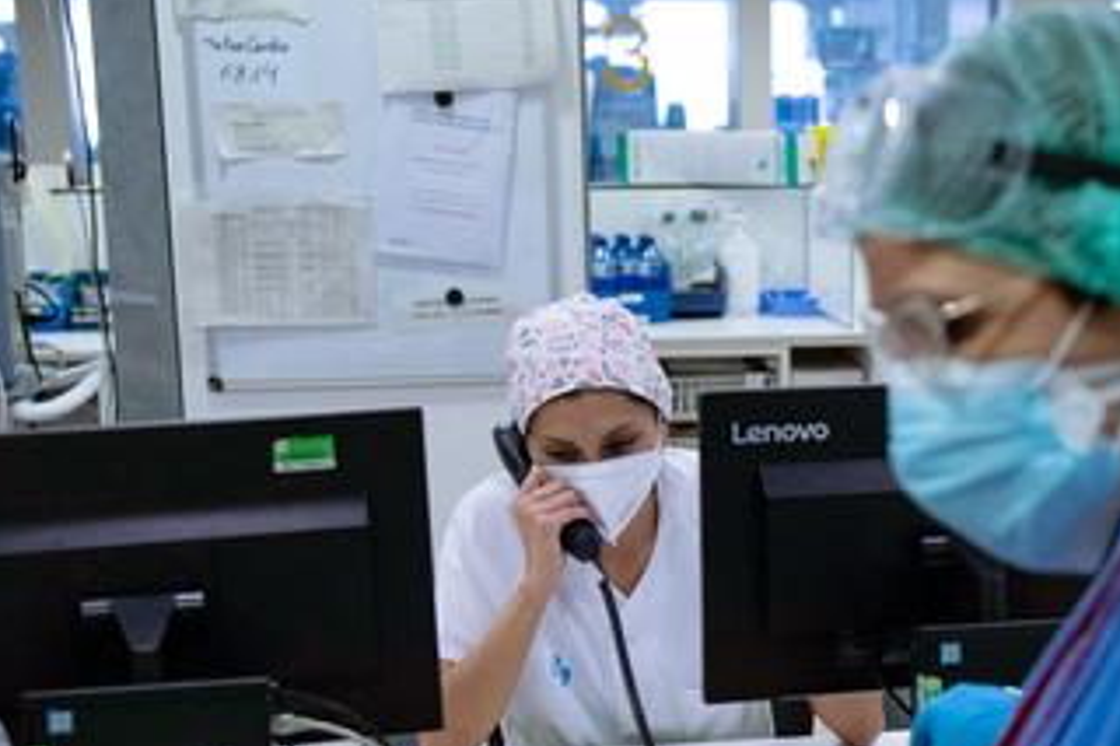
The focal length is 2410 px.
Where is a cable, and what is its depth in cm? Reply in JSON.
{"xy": [631, 691], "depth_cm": 235.2}
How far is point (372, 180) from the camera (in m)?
3.694
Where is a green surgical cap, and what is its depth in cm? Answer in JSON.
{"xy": [1107, 222], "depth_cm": 138.6}
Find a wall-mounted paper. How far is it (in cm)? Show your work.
Position in the image: (467, 40)
Edge pixels: (379, 47), (558, 36)
Size in pixels = √((558 − 379)² + (47 − 36)²) = 179 px
Actual size ≈ 27.0 cm
Distance = focal length × actual size / size in pixels = 2410 × 27.0 / 179 = 363.5 cm
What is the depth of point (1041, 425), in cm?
142.7
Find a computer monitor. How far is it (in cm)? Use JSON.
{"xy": [148, 558], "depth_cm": 199.6}
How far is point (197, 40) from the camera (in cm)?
356.8
